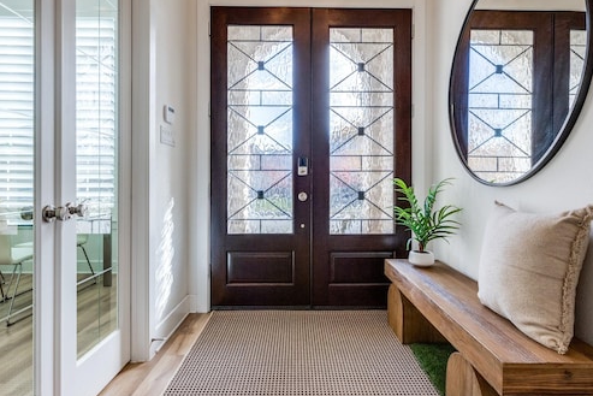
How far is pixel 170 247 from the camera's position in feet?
7.79

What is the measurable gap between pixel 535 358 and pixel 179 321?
2138 millimetres

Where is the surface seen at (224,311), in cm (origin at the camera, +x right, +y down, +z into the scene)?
(-54, 84, 278)

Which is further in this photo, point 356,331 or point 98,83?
point 356,331

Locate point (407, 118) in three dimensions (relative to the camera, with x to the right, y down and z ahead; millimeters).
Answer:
(856, -618, 2720)

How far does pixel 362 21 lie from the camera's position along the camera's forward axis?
2.65 metres

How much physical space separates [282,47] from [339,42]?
1.46 ft

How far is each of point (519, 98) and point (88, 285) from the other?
2198 mm

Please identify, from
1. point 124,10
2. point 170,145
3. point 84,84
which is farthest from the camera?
point 170,145

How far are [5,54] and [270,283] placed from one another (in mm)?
2108

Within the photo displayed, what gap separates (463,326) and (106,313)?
165 cm

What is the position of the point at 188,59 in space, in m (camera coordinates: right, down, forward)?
(-0.81, -1.04, 2.64)

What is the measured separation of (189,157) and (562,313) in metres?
2.35

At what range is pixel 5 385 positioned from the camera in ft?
4.17

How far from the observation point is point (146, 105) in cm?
196

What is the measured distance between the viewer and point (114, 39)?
182 centimetres

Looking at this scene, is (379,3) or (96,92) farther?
(379,3)

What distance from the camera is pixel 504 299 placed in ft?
4.48

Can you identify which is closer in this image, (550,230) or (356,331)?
(550,230)

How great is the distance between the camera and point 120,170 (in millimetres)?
1908

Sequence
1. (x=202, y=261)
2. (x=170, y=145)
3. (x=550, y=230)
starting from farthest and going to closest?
(x=202, y=261) > (x=170, y=145) > (x=550, y=230)

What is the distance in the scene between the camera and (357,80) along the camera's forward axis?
2700 millimetres

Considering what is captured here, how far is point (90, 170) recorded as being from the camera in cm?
166
